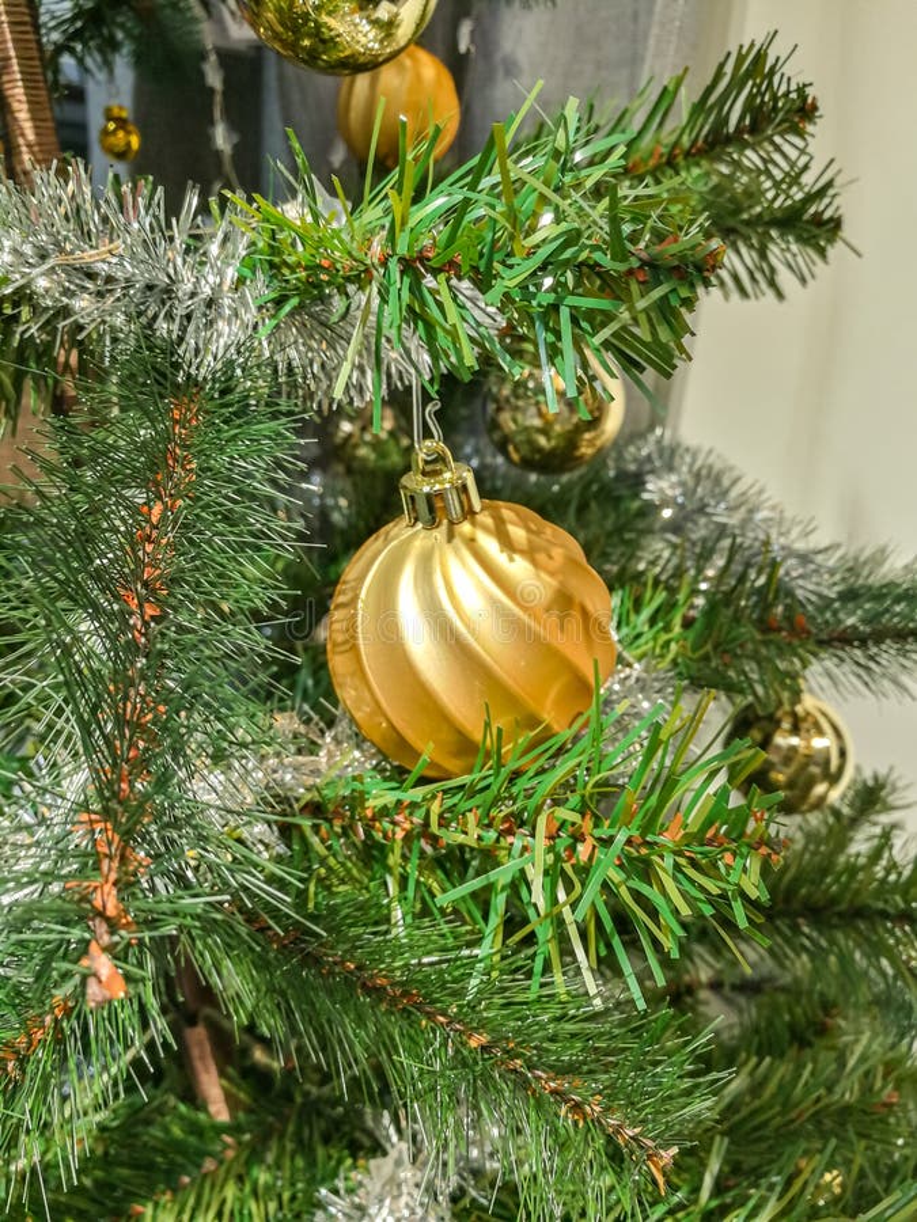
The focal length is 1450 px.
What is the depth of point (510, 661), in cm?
29.3
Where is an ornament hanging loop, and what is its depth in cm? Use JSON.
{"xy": [438, 486], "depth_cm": 29.9}
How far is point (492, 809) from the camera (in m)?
0.288
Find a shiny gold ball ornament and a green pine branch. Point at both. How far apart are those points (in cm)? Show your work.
Shiny gold ball ornament: pixel (466, 623), depth ~ 29.0 cm
Green pine branch: pixel (559, 846), depth ~ 27.5 cm
Offset in the image plane ~ 4.6 cm
Depth offset = 29.0 - 27.5 = 1.5 cm
Straight-line distance = sqrt(offset in the image plane**2 + depth offset**2) = sqrt(4.6**2 + 1.5**2) = 4.8 cm
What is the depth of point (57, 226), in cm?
28.6
